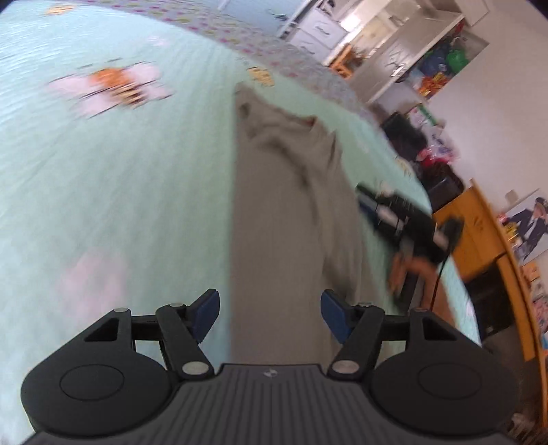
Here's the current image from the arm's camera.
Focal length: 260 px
Query: please estimate depth for the surface at (109, 148)
Use centimeters. A rough figure will do. Reply in plain English.
Result: 19 cm.
Query: please estimate depth for the surface at (387, 231)
Use centimeters. A rough figure will do. Reply in plain English.
Result: 38 cm.
Query: please estimate depth for the surface at (444, 68)
Use centimeters. A rough figure will do. Reply in plain English.
Result: 167 cm.
Query: please estimate depth for the surface at (159, 231)
Use centimeters. A rough figure will do. Reply in plain English.
Result: 19 cm.
